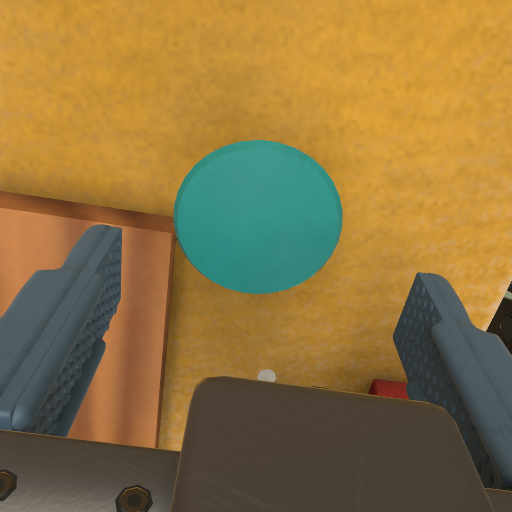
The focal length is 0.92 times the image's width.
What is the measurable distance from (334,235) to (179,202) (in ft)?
0.199

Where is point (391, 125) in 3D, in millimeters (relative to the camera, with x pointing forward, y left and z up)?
(220, -63, 61)

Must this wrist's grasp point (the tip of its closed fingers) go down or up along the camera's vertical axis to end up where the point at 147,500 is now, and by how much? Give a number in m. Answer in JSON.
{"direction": "down", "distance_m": 0.023}

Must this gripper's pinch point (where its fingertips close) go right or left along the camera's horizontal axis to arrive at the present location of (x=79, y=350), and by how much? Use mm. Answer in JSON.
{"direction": "left", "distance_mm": 47}

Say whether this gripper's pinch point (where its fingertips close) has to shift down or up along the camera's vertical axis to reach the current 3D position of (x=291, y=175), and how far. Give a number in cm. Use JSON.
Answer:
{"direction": "up", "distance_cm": 3.9}

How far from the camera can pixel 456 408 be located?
0.386ft

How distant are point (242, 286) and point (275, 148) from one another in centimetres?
5.9

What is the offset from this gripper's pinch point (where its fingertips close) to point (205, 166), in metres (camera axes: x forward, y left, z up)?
(0.013, 0.021, 0.042)

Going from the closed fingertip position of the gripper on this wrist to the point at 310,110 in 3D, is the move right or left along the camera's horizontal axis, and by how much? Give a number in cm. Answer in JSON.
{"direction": "right", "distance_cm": 2.2}

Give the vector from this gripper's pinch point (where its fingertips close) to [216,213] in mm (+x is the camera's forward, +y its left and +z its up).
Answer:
(21, 18, 26)

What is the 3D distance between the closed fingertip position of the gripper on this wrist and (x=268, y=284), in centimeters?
3.7

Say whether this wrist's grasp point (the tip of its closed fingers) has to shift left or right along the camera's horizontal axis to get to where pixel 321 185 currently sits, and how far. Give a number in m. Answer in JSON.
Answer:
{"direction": "right", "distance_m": 0.021}

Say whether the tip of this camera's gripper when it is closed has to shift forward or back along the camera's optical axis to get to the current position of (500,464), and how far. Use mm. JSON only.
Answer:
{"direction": "back", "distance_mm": 65}

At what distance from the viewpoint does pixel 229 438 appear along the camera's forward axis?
0.047 meters

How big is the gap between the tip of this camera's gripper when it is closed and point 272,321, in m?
0.123

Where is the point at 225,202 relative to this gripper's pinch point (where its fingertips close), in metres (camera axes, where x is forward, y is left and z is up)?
(0.018, 0.015, 0.030)

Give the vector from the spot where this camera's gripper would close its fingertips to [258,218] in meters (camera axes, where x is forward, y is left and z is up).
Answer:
(0.020, 0.002, 0.024)

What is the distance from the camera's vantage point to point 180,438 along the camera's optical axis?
32.9 cm

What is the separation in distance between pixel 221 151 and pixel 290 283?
2.40 inches

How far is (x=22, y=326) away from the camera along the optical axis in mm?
101
